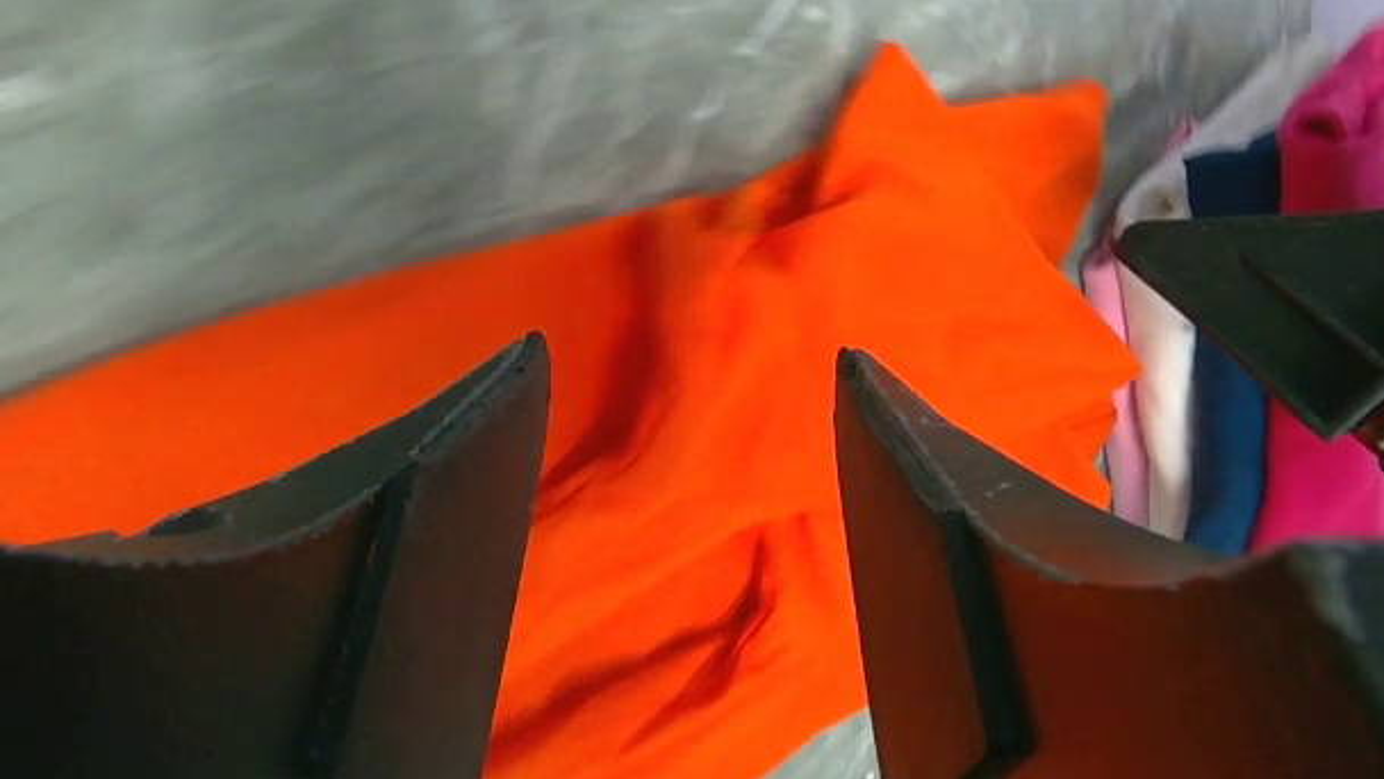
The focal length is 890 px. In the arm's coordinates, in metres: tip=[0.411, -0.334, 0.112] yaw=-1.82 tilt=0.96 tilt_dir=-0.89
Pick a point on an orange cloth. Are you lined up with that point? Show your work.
Orange cloth: pixel (686, 645)
Where the gripper would land if lowered vertically: (470, 283)
Offset right in the picture ≈ 0.067 m
Offset up in the picture ≈ -0.125 m
Picture right, in the arm's axes = (cos(yaw), sin(yaw)) = (cos(-1.82), sin(-1.82)) = (-0.247, -0.969)
Picture up, in the arm's axes = (-sin(yaw), cos(yaw)) = (0.969, -0.247)
Move = offset right × picture right + offset up × picture up = 0.067 × (-0.247, -0.969) + (-0.125) × (0.969, -0.247) = (-0.138, -0.034) m
Goal = tip + move = (0.411, -0.334) + (-0.138, -0.034) = (0.273, -0.368) m
Distance to move = √((-0.138)² + (-0.034)²) = 0.142 m
Lined up (within 0.02 m)? 0.142 ≥ 0.02, so no
